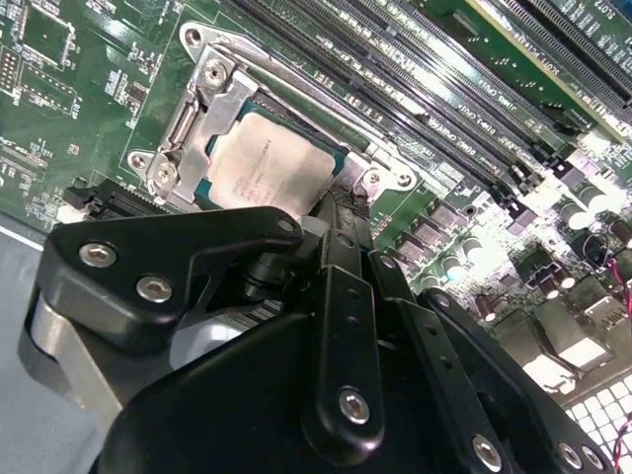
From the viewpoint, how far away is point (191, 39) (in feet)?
0.446

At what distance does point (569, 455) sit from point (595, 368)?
0.118m

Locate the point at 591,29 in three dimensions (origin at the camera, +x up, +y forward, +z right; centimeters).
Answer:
(6.7, 12.6, 9.0)

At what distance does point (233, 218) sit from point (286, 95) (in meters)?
0.061

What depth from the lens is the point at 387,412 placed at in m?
0.073

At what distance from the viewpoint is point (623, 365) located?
6.34 inches

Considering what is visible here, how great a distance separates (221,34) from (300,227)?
0.074 metres

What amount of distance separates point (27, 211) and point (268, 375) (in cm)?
17.0

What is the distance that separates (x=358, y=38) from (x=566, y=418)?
0.403ft

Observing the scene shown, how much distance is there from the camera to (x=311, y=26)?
0.129 metres

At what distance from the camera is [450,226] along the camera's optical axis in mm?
168

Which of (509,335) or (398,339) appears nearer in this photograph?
(398,339)

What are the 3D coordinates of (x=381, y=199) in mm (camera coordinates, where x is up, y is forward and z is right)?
(15, 164, 28)

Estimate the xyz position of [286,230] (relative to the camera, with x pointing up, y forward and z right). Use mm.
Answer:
(1, 109, -8)

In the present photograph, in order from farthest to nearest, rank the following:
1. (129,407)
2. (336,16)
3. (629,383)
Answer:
(629,383) → (336,16) → (129,407)

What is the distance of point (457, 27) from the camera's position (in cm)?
11.3

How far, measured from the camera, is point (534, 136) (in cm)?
14.1

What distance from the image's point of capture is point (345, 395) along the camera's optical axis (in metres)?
0.064

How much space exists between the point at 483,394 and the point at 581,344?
97 millimetres

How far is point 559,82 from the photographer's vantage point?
4.16 inches

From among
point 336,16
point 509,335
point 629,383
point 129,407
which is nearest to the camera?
point 129,407

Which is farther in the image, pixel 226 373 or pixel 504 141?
pixel 504 141

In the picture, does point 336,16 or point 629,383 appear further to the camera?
point 629,383
